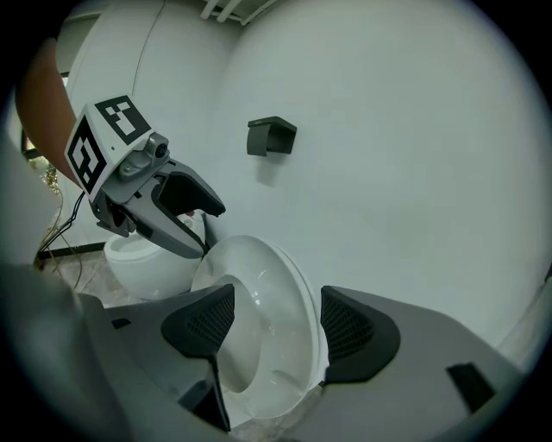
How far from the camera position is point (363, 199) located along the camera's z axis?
0.300 metres

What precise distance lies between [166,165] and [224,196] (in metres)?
0.777

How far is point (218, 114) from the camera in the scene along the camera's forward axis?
0.886 metres

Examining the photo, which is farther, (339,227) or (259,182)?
(259,182)

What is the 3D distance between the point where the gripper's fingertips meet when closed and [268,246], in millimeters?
80

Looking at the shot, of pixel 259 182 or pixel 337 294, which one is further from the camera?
pixel 259 182

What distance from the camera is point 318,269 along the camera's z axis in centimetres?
41.4

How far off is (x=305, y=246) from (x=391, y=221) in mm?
272

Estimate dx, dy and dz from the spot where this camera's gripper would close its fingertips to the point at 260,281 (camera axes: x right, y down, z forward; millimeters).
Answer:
(-17, 28, 65)

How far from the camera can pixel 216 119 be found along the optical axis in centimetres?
92.9

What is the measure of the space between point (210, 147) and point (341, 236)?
1286 millimetres

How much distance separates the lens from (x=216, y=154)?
0.931 m

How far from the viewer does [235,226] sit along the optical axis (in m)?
0.782

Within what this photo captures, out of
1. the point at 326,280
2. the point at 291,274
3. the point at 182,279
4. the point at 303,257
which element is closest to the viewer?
the point at 291,274

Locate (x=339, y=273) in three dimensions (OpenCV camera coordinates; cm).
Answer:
(19.0, 15.2, 36.4)

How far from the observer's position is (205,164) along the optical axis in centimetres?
112.7

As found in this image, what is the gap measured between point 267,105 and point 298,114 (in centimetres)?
22.1

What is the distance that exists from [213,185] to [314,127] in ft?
3.026

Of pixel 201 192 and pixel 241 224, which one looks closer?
pixel 201 192

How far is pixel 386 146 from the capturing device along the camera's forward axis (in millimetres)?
236

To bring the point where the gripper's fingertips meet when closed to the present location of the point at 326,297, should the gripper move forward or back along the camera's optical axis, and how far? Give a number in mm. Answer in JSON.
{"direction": "back", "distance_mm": 29}

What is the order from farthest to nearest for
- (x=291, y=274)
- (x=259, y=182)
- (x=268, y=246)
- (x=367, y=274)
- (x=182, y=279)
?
1. (x=182, y=279)
2. (x=259, y=182)
3. (x=367, y=274)
4. (x=268, y=246)
5. (x=291, y=274)

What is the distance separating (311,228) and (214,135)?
1.187 m

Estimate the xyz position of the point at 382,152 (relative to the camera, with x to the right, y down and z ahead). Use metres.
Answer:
(0.261, -0.178, 0.247)

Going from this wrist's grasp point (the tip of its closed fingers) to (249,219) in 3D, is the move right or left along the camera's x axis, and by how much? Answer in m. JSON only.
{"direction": "left", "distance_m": 0.140}

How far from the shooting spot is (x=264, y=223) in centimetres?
58.7

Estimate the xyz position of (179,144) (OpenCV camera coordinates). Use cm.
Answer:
(-96.1, -77.7, 97.5)
